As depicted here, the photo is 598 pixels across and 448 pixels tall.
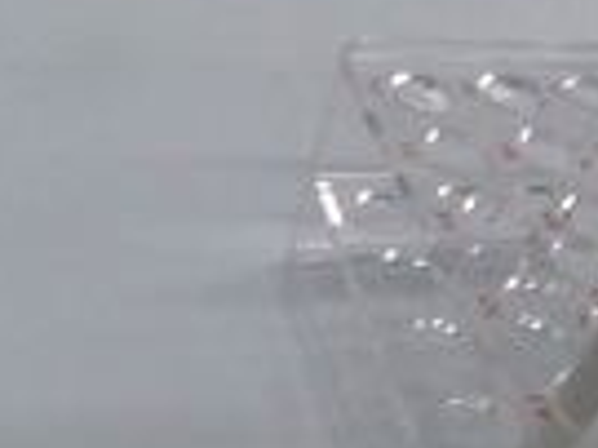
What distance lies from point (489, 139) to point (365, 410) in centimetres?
7.6

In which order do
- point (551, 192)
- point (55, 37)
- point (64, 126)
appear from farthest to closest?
point (55, 37), point (64, 126), point (551, 192)

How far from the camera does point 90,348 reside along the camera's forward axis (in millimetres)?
249

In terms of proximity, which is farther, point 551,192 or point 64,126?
point 64,126

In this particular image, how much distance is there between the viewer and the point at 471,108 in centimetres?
23.6

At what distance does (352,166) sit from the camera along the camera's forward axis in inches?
13.16

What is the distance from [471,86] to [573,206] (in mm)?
43

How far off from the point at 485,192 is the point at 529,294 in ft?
0.096

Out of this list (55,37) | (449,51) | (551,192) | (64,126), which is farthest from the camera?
(55,37)

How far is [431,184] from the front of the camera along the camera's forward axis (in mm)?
212

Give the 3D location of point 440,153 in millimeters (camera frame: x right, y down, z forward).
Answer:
(31, -15, 220)

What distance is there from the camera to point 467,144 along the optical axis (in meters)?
0.225

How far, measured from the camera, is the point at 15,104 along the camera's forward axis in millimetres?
326

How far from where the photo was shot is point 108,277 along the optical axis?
0.270m

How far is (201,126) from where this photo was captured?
1.098 ft

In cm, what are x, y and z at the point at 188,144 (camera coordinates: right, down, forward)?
(-3.8, -2.6, 32.6)

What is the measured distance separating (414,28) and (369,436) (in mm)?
219

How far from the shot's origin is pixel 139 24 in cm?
37.9

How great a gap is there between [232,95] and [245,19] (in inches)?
2.24

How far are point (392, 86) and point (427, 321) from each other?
76mm

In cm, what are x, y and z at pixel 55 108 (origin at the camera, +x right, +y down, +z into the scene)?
(-8.4, -3.9, 32.7)

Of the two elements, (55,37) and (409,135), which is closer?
(409,135)
